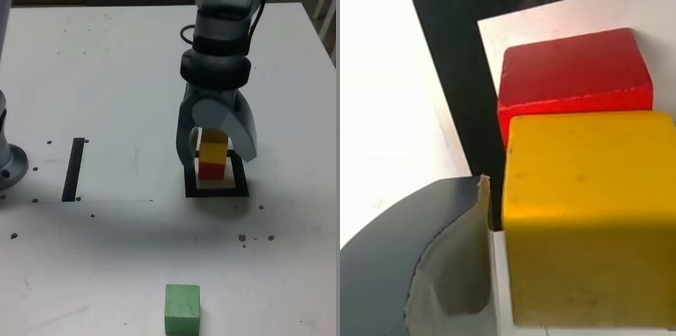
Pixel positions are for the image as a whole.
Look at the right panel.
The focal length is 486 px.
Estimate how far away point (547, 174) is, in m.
0.106
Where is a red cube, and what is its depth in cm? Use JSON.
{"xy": [573, 67], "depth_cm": 13.7}
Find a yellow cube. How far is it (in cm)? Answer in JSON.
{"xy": [599, 213], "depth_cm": 9.7}
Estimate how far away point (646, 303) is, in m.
0.111
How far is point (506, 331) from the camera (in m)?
0.257
